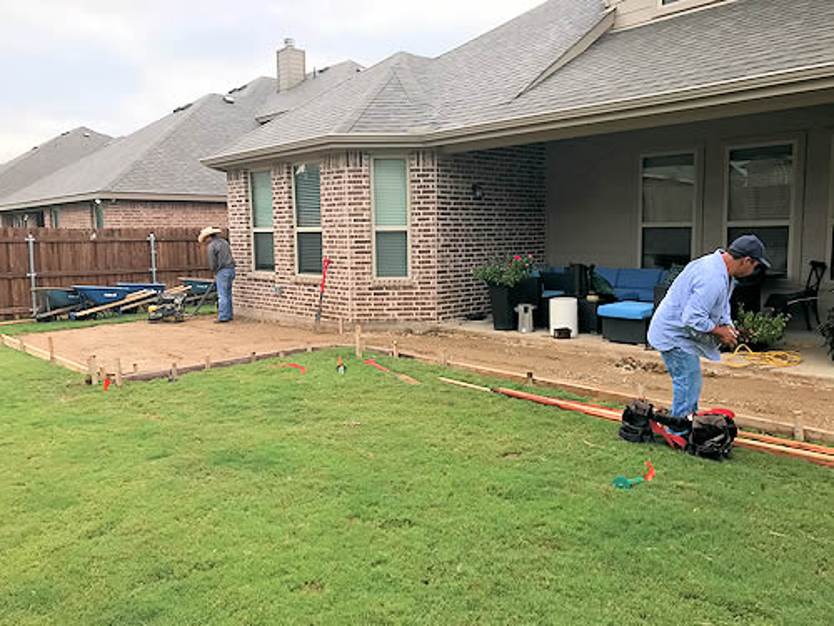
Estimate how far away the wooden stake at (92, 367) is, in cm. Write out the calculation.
Endpoints: (93, 354), (92, 385)
Real size ≈ 33.4 cm
Apparent size = sqrt((93 - 92)^2 + (385 - 354)^2) = 31 px
Focal length ≈ 700 px
Depth = focal length * real size / apparent size = 700 * 33.4 / 31 = 754.2 cm
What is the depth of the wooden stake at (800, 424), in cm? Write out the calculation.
Endpoints: (798, 410), (800, 441)
Real size ≈ 22.0 cm
Apparent size = sqrt((800 - 798)^2 + (441 - 410)^2) = 31 px
Depth = focal length * real size / apparent size = 700 * 22.0 / 31 = 496.8 cm
